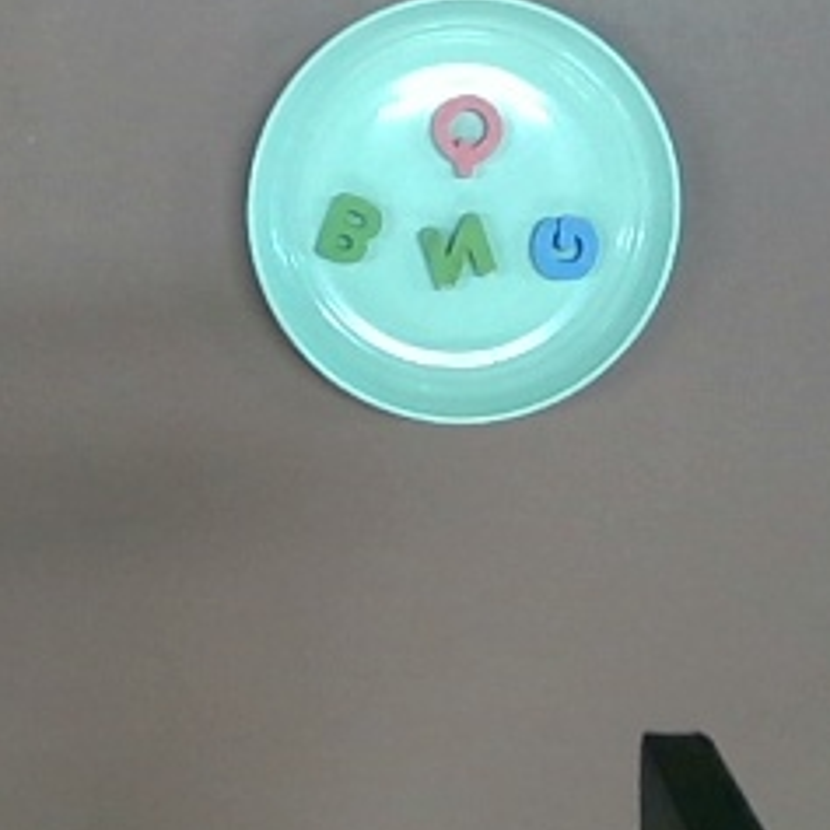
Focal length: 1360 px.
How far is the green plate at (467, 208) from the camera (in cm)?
62.4
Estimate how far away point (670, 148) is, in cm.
61.7
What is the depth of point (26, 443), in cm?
65.9
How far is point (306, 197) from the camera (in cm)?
63.6
